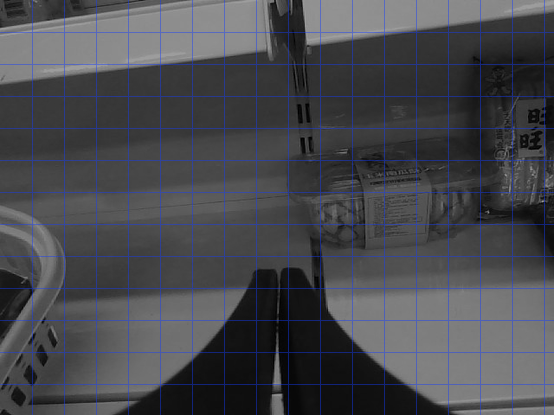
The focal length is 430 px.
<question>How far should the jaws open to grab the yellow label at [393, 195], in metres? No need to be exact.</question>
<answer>About 0.07 m</answer>
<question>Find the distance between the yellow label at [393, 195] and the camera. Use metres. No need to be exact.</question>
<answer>About 0.47 m</answer>
